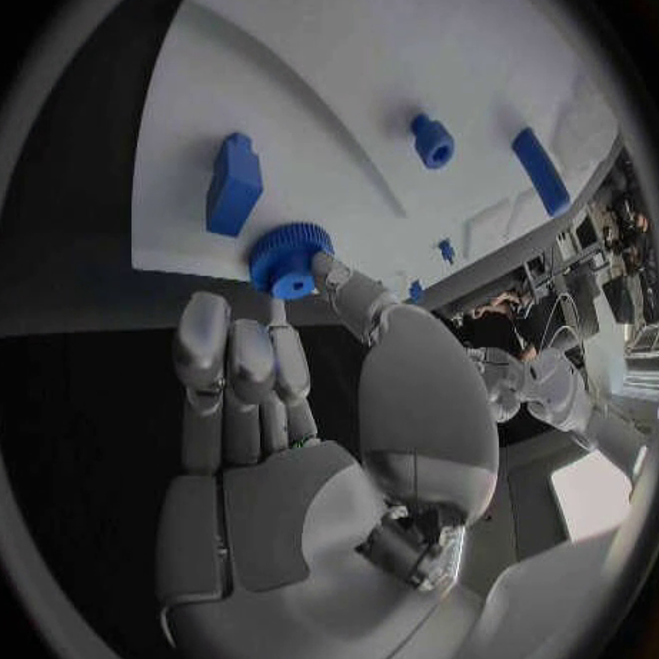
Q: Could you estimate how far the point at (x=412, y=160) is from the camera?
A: 77 mm
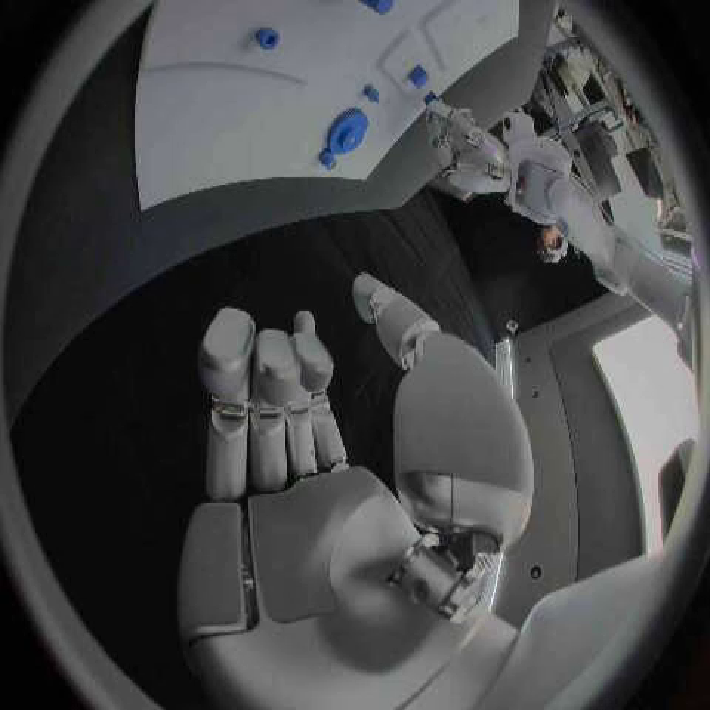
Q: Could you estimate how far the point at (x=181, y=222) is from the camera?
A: 157 mm
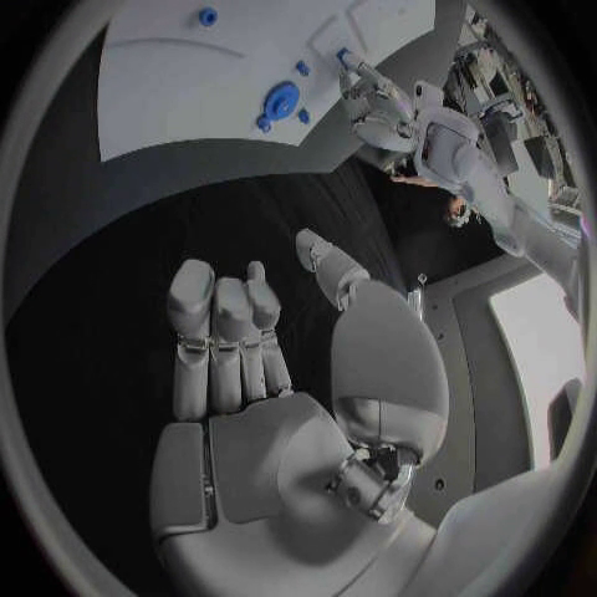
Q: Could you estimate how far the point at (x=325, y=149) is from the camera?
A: 475 mm
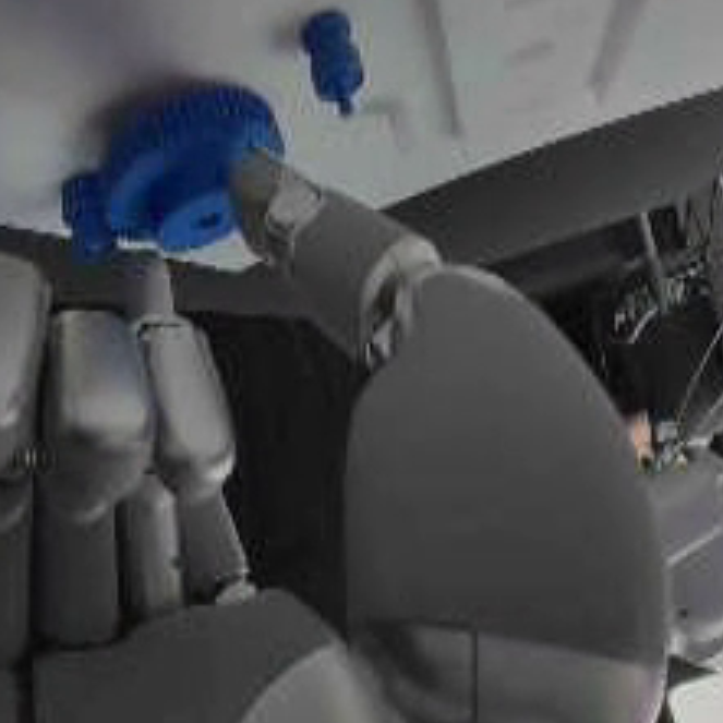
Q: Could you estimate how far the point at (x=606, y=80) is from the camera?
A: 158 mm
